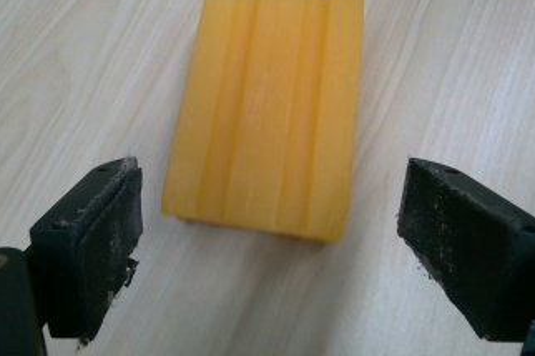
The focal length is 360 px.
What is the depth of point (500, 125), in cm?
16.3
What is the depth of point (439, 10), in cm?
18.2
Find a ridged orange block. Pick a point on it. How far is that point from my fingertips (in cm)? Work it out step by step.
Where the fingertips would meet: pixel (270, 180), depth ≈ 11.4 cm
Ridged orange block: pixel (260, 172), depth ≈ 13.7 cm
Forward = object depth - fingertip depth = 13.7 - 11.4 = 2.3 cm
Right of the fingertips ≈ -0.2 cm
Down from the fingertips ≈ -0.2 cm
Straight-line distance = sqrt(forward^2 + right^2 + down^2) = sqrt(2.3^2 + (-0.2)^2 + (-0.2)^2) = 2.3 cm
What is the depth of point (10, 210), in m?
0.178
